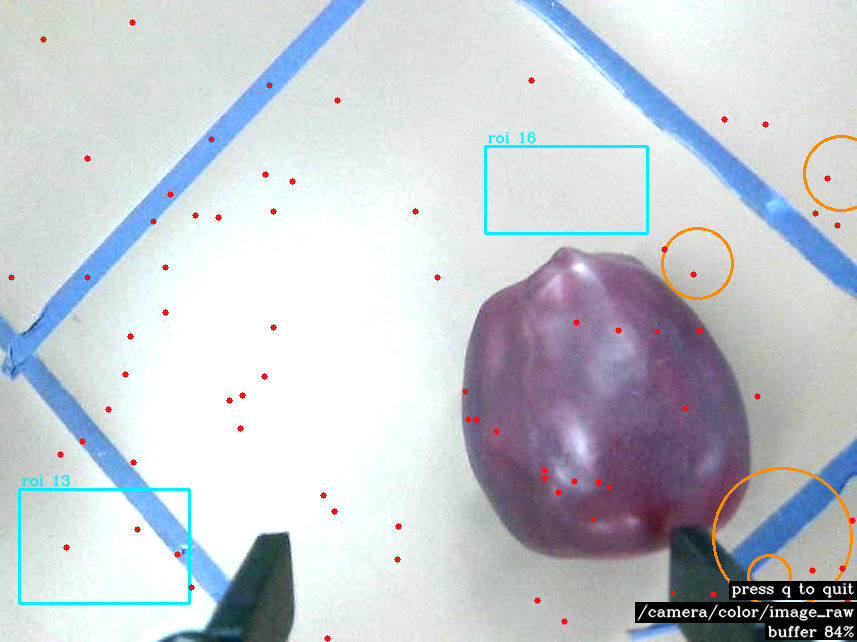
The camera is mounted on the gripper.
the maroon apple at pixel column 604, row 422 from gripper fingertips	0.048 m.
